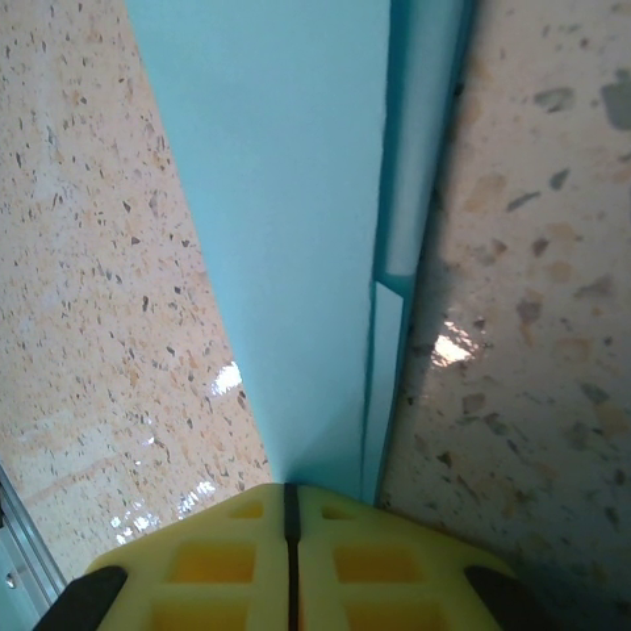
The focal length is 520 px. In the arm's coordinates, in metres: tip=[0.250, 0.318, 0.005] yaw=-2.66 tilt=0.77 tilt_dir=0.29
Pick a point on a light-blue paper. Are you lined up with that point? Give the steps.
Light-blue paper: at (304, 108)
Going straight down, the gripper lands at: (302, 506)
Error right in the picture ≈ 0.005 m
Error up in the picture ≈ 0.067 m
Picture right, in the arm's axes = (cos(yaw), sin(yaw)) = (cos(-2.66), sin(-2.66)) = (-0.886, -0.463)
Picture up, in the arm's axes = (-sin(yaw), cos(yaw)) = (0.463, -0.886)
Move = error right × picture right + error up × picture up = 0.005 × (-0.886, -0.463) + 0.067 × (0.463, -0.886) = (0.027, -0.062) m
New position = tip + move = (0.250, 0.318) + (0.027, -0.062) = (0.277, 0.256) m
Distance to move = √(0.027² + (-0.062)²) = 0.068 m
Lined up (within 0.02 m)? 0.068 ≥ 0.02, so no
